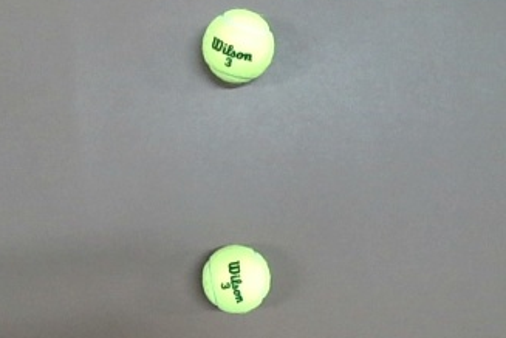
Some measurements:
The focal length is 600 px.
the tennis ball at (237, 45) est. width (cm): 6.8
